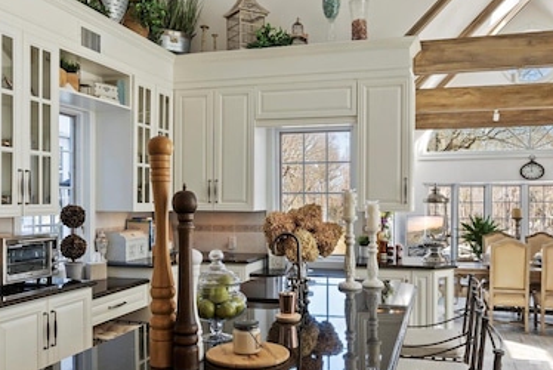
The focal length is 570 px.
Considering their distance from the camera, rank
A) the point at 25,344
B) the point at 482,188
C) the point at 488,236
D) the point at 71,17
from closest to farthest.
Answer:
1. the point at 25,344
2. the point at 71,17
3. the point at 488,236
4. the point at 482,188

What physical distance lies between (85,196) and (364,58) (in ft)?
8.38

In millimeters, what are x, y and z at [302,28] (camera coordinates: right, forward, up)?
(228, 5173, 1382)

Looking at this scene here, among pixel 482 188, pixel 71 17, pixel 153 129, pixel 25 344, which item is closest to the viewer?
pixel 25 344

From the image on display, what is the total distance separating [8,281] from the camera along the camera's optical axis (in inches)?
120

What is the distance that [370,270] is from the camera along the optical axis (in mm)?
3107

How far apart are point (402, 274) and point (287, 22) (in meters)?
2.57

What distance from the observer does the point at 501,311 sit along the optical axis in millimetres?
7915

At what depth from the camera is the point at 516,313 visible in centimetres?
766

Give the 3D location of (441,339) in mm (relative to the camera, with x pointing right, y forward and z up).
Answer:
(893, 3086, -838)

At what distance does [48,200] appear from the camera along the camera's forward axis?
3516 millimetres

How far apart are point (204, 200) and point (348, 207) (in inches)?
95.1

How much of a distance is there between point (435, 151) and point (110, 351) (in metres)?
9.61

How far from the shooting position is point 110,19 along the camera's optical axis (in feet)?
13.7

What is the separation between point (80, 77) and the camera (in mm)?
4228

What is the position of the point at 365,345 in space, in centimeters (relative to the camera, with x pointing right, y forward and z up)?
(30, 190, -54)

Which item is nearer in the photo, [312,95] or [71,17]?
[71,17]

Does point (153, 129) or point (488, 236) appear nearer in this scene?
point (153, 129)

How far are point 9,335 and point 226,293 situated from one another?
164cm

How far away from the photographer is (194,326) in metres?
1.59

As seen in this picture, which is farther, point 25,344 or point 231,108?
point 231,108

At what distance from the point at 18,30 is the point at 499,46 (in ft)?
13.8

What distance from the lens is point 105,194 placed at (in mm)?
4592
